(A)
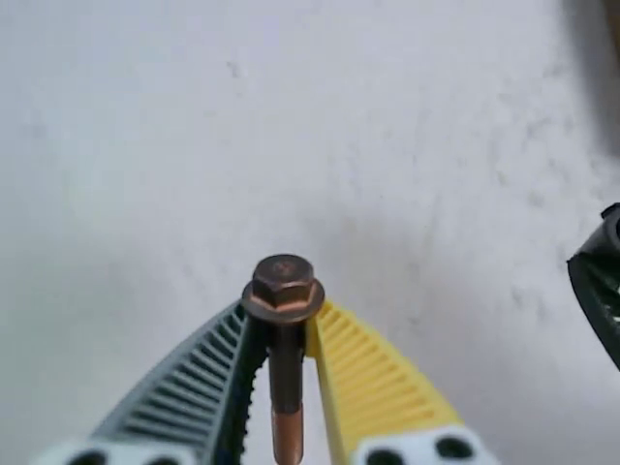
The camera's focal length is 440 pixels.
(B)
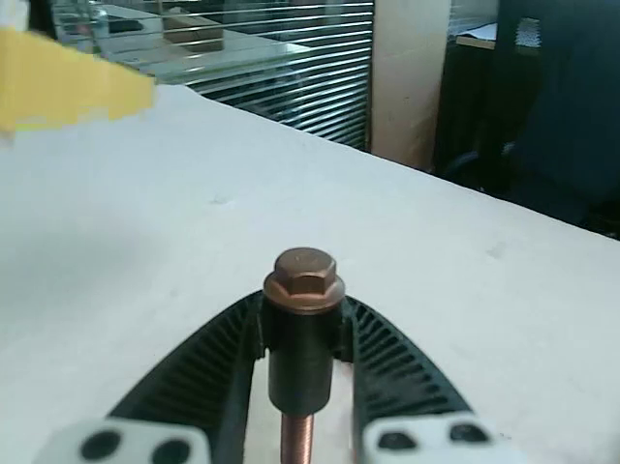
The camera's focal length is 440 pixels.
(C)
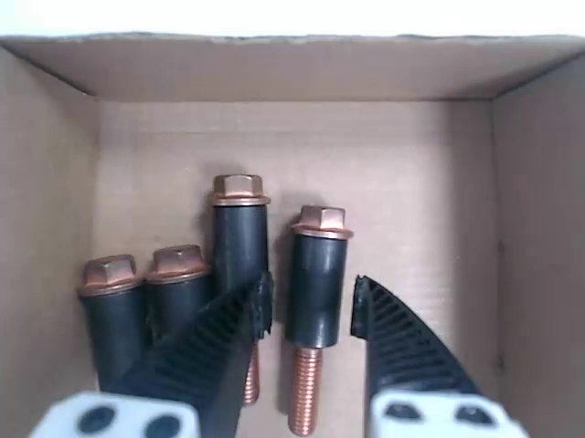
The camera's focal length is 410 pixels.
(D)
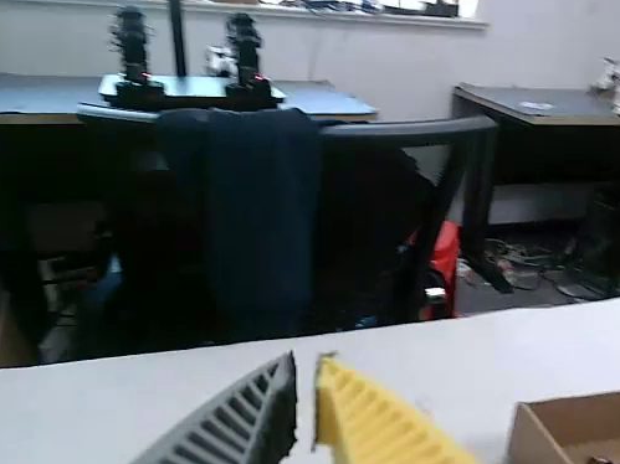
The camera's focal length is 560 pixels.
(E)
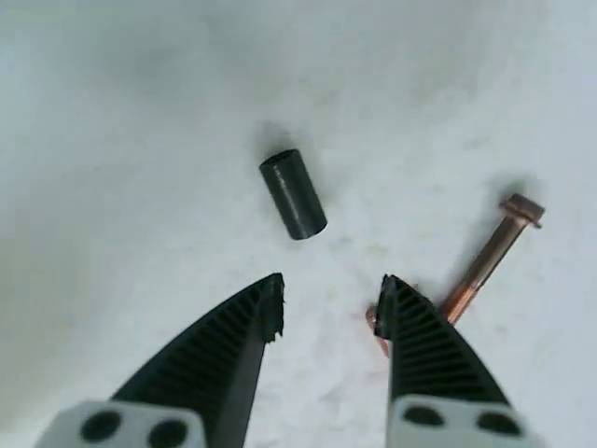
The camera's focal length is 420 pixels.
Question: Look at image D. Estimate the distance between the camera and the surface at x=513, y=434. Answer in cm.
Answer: 39.3 centimetres

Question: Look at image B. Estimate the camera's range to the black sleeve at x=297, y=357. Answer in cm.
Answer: 12.1 centimetres

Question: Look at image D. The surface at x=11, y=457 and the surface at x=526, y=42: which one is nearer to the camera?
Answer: the surface at x=11, y=457

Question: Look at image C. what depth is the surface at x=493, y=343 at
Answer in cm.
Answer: 16.3 centimetres

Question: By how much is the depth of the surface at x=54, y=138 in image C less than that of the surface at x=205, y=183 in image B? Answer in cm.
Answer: 33.6 centimetres

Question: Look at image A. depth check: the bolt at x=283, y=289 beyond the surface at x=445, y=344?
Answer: no

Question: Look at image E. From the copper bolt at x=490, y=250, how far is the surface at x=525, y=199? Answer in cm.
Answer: 2.8 centimetres

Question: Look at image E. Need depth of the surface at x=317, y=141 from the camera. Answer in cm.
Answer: 18.0 centimetres

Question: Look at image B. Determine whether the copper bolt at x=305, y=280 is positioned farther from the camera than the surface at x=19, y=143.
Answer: no

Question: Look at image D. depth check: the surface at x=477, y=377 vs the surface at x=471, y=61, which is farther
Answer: the surface at x=471, y=61

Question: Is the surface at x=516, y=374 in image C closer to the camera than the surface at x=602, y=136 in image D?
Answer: yes

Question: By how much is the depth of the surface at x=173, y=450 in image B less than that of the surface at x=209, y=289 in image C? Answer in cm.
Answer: 7.4 centimetres

